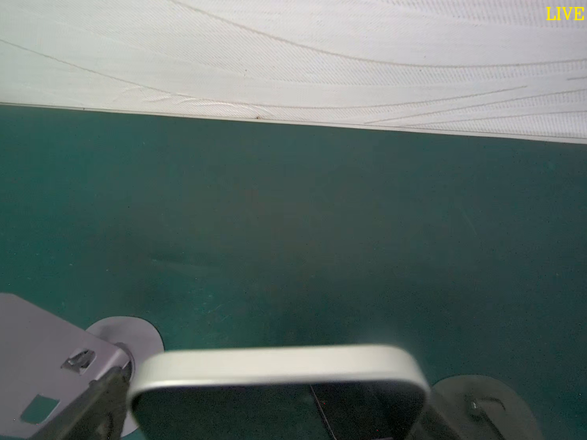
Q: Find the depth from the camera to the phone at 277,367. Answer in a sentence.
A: The camera sees the phone at 277,367 at a depth of 5.8 centimeters.
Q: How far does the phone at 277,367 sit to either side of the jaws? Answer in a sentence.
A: Laterally, the phone at 277,367 lies away from the gripper tips by 0.5 centimeters to the right.
